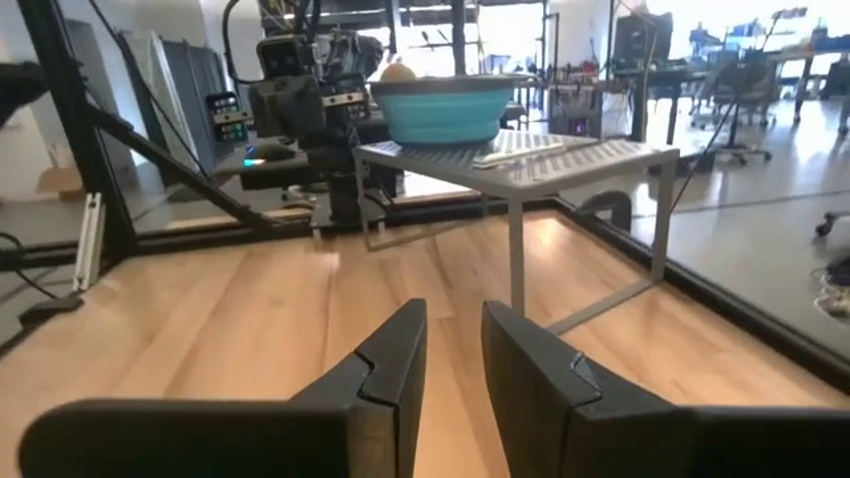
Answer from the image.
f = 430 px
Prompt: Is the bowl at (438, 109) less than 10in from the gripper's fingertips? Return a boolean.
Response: False

